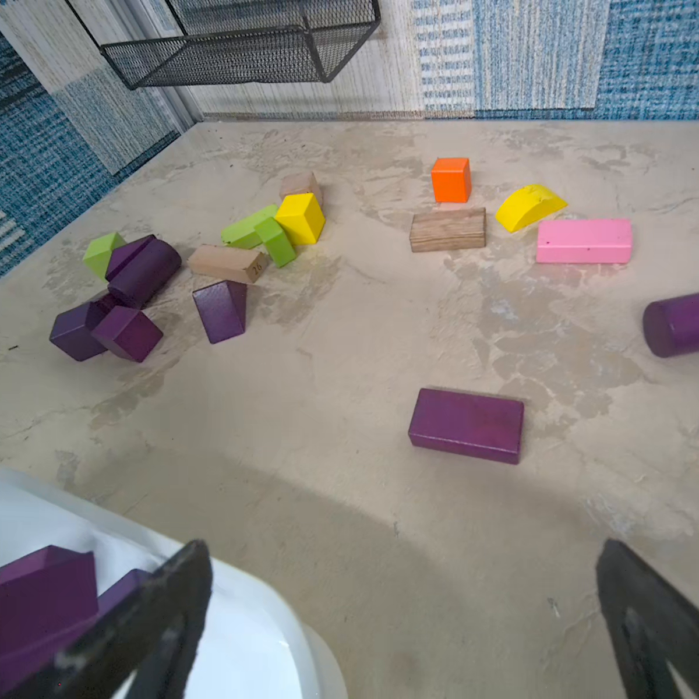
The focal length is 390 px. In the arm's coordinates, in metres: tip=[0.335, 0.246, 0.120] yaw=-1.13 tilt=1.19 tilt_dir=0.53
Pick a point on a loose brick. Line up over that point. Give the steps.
Loose brick: at (466, 424)
Spot straight below the gripper: (458, 637)
Error right in the picture ≈ 0.014 m
Error up in the picture ≈ 0.086 m
Picture right, in the arm's axes = (cos(yaw), sin(yaw)) = (cos(-1.13), sin(-1.13)) = (0.427, -0.904)
Picture up, in the arm's axes = (-sin(yaw), cos(yaw)) = (0.904, 0.427)
Move = error right × picture right + error up × picture up = 0.014 × (0.427, -0.904) + 0.086 × (0.904, 0.427) = (0.084, 0.024) m
Goal = tip + move = (0.335, 0.246) + (0.084, 0.024) = (0.419, 0.270) m
Length of the move = √(0.084² + 0.024²) = 0.087 m
Lined up before moving (within 0.02 m)? 0.087 ≥ 0.02, so no
